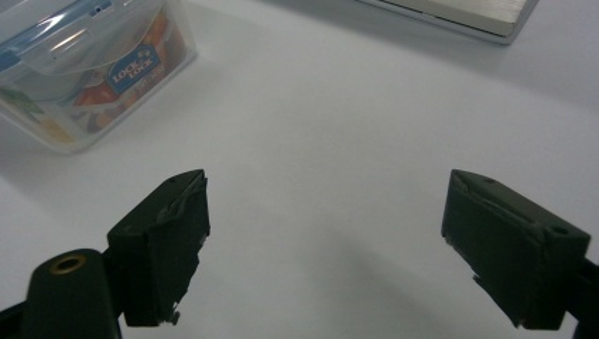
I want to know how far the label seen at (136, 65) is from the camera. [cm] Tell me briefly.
The estimated depth of the label seen at (136, 65) from the camera is 18.2 cm.
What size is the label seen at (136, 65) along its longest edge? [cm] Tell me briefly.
Along its longest axis, the label seen at (136, 65) measures 3.3 cm.
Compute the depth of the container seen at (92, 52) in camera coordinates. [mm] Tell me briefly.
The estimated depth of the container seen at (92, 52) from the camera is 154 mm.
